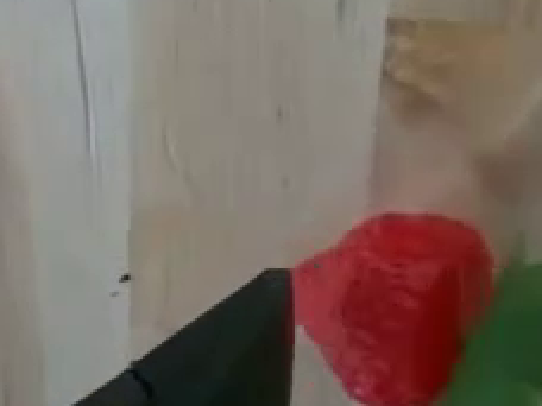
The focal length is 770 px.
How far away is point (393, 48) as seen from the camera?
13.2 cm

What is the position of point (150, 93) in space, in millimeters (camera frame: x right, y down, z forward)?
(-21, -20, 141)

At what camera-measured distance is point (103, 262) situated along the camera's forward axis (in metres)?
0.15

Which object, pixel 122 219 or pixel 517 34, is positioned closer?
pixel 517 34

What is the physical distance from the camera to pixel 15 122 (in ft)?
0.48

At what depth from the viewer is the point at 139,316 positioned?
15.5cm

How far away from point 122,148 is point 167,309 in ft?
0.11

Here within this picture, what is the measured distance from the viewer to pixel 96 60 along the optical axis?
0.460ft

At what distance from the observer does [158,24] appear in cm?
13.7

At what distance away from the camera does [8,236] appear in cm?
15.4

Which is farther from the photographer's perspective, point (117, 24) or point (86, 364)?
point (86, 364)

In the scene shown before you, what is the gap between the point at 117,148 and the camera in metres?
0.14

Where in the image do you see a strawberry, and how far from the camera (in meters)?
(395,307), 0.123 meters

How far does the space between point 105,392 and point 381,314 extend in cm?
6.1

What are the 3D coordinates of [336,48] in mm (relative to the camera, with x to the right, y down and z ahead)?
(12, -27, 133)

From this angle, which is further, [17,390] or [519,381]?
[17,390]

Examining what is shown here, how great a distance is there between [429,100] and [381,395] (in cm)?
5.1
